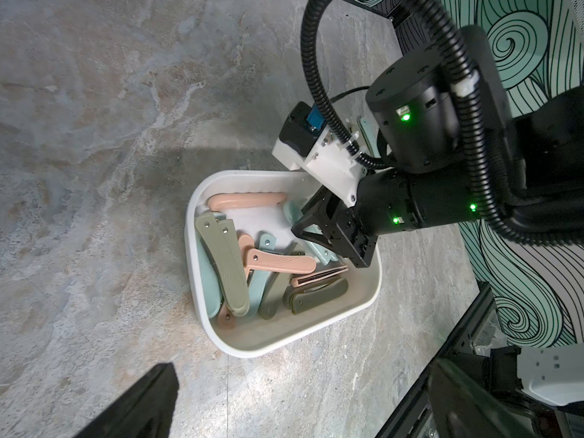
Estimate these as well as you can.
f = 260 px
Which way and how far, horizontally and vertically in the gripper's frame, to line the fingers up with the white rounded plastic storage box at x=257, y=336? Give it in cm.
4.3 to the left, 12.2 down
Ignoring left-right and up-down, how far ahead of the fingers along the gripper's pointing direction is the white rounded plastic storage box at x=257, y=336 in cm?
12.4
